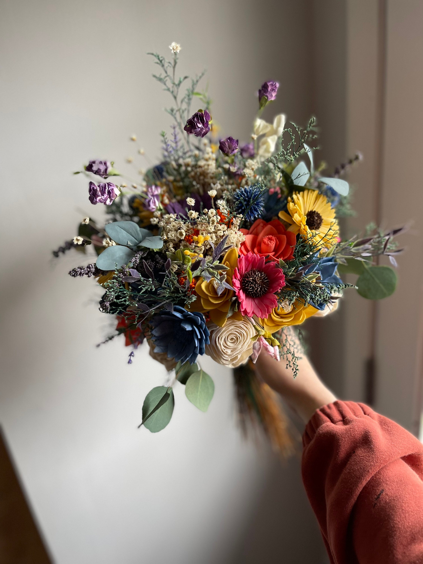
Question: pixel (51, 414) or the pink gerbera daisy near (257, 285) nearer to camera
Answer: the pink gerbera daisy near (257, 285)

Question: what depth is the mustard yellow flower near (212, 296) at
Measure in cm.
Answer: 49.2 cm

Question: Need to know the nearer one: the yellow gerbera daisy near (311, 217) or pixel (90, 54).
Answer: the yellow gerbera daisy near (311, 217)

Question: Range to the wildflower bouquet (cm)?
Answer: 49.2 cm

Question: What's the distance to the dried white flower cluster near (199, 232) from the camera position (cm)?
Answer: 51.5 cm

